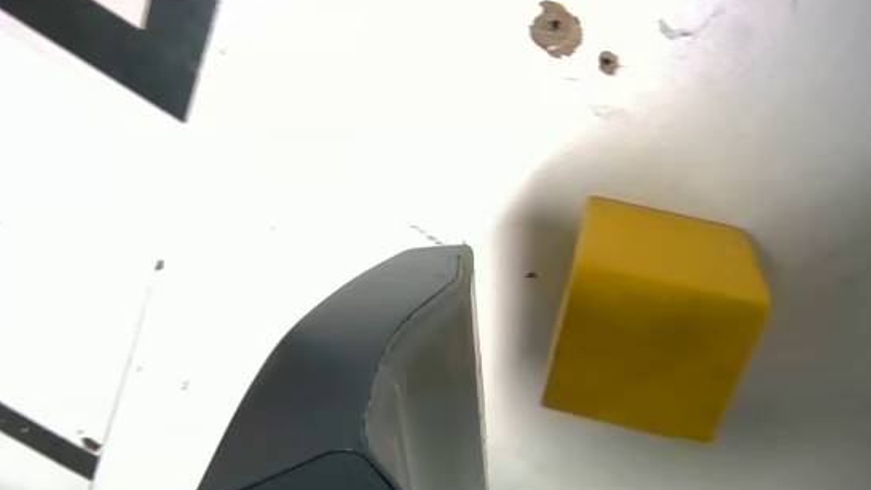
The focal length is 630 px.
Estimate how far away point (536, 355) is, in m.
0.191
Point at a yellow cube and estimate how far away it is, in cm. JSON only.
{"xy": [654, 337], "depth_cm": 13.3}
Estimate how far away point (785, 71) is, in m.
0.137
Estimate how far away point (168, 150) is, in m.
0.184
